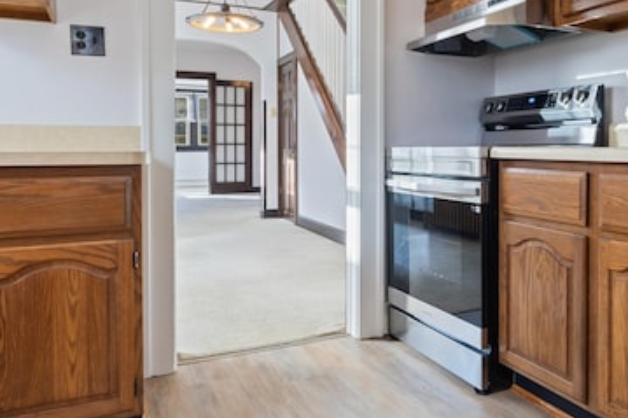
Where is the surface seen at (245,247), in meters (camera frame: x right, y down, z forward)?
(-0.56, 0.32, 5.02)

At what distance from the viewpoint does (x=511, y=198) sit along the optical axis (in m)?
1.92

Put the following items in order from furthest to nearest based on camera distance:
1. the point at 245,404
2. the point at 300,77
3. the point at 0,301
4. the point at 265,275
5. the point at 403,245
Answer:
the point at 300,77 > the point at 265,275 > the point at 403,245 > the point at 245,404 > the point at 0,301

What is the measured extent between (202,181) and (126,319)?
34.7ft

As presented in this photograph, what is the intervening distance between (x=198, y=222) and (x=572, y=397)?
17.6ft

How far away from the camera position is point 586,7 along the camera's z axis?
6.21 feet

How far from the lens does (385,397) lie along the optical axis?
80.8 inches

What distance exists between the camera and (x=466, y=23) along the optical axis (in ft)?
7.28

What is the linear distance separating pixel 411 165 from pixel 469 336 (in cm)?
75

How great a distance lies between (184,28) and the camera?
800 centimetres

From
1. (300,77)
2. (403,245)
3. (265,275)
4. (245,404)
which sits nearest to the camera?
(245,404)

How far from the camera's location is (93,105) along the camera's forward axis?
7.33ft

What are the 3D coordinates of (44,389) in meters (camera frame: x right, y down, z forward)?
(-0.72, 0.49, 1.71)

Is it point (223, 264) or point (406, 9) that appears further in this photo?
point (223, 264)

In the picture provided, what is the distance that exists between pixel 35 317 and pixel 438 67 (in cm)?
196

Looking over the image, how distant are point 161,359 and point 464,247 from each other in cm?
126

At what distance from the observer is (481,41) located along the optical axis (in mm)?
2436

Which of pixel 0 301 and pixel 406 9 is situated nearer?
pixel 0 301

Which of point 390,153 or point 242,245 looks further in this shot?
point 242,245

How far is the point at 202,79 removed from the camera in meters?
10.00

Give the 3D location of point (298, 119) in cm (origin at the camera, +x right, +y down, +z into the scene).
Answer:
(-15, -101, 633)

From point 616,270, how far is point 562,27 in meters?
1.03

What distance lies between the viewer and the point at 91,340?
1.74 metres
